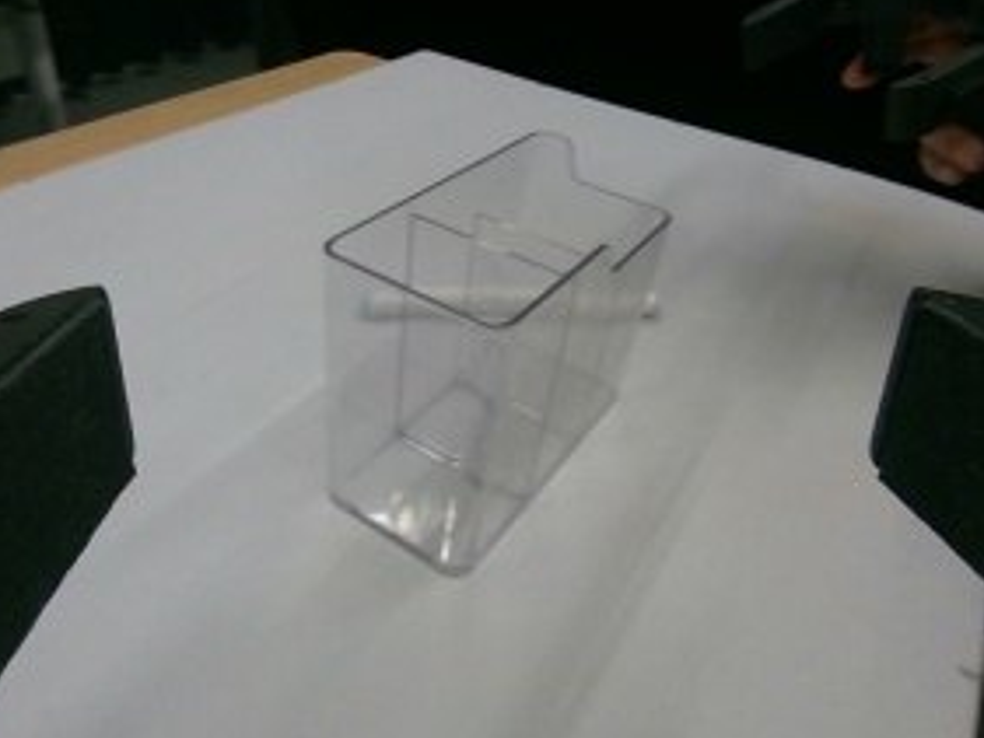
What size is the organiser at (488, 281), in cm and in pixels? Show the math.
True size ~ 15.4 cm
Opposite edges: (337, 499), (577, 180)
Size in pixels = sqrt((577 - 337)**2 + (499 - 180)**2) = 399 px
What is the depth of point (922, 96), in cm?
28.0
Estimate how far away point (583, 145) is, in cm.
57.1
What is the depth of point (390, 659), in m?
0.226
